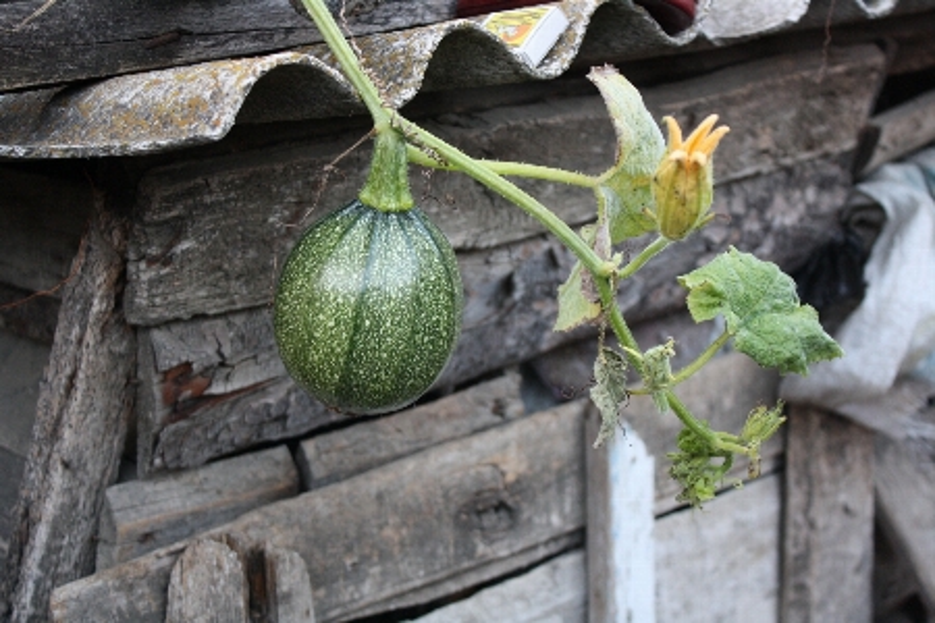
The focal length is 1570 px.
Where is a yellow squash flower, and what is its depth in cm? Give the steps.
Pixel: (686, 179)
Edge pixels: (672, 239), (711, 115)
Size in pixels = sqrt((711 - 672)^2 + (239 - 115)^2) = 130 px
Real size: about 7.5 cm
Depth = focal length * real size / size in pixels = 1570 * 7.5 / 130 = 90.6 cm
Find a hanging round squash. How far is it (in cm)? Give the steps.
Pixel: (368, 308)
Edge pixels: (345, 412), (391, 212)
Size in pixels = sqrt((391 - 345)^2 + (412 - 212)^2) = 205 px
Real size: about 12.8 cm
Depth = focal length * real size / size in pixels = 1570 * 12.8 / 205 = 98.0 cm
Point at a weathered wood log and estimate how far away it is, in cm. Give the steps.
Pixel: (283, 190)
Edge pixels: (134, 252), (875, 90)
Size in pixels = sqrt((875 - 134)^2 + (252 - 90)^2) = 759 px
Real size: about 61.3 cm
Depth = focal length * real size / size in pixels = 1570 * 61.3 / 759 = 126.8 cm
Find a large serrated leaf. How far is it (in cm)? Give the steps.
Pixel: (630, 156)
Edge pixels: (611, 67), (632, 235)
Size in pixels = sqrt((632 - 611)^2 + (235 - 67)^2) = 169 px
Real size: about 10.7 cm
Depth = focal length * real size / size in pixels = 1570 * 10.7 / 169 = 99.4 cm
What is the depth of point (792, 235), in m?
1.651
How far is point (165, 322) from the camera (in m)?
1.169
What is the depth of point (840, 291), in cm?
166.2
